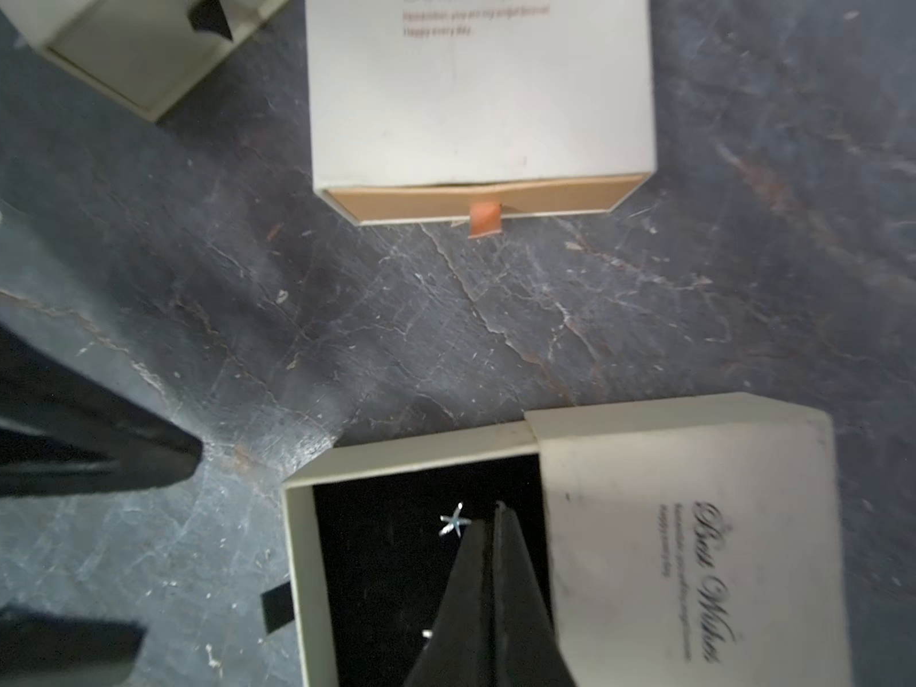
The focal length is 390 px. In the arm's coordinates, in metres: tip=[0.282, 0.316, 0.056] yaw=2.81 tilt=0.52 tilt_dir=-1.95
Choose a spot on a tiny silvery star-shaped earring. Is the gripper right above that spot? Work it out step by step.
Tiny silvery star-shaped earring: at (451, 521)
Going straight down, the gripper lands at: (487, 515)
Offset right in the image ≈ -0.012 m
Offset up in the image ≈ -0.003 m
Image right, in the arm's axes = (cos(yaw), sin(yaw)) = (cos(2.81), sin(2.81)) = (-0.946, 0.326)
Image up, in the arm's axes = (-sin(yaw), cos(yaw)) = (-0.326, -0.946)
Move = offset right × image right + offset up × image up = -0.012 × (-0.946, 0.326) + (-0.003) × (-0.326, -0.946) = (0.012, -0.001) m
Goal = tip + move = (0.282, 0.316) + (0.012, -0.001) = (0.294, 0.315) m
Distance to move = √(0.012² + (-0.001)²) = 0.012 m
Lined up (within 0.02 m)? 0.012 < 0.02, so yes
